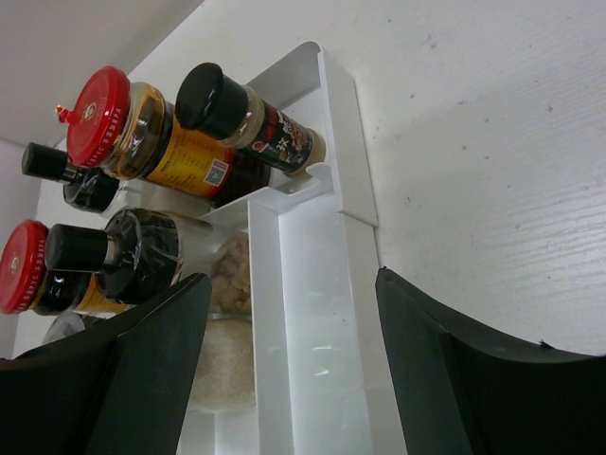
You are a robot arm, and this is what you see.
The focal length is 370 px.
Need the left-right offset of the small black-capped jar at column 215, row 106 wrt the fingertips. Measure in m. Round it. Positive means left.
0.04
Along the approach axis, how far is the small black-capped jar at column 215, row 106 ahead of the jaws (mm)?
106
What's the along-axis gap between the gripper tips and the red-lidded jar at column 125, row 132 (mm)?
107
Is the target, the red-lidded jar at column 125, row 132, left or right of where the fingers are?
left
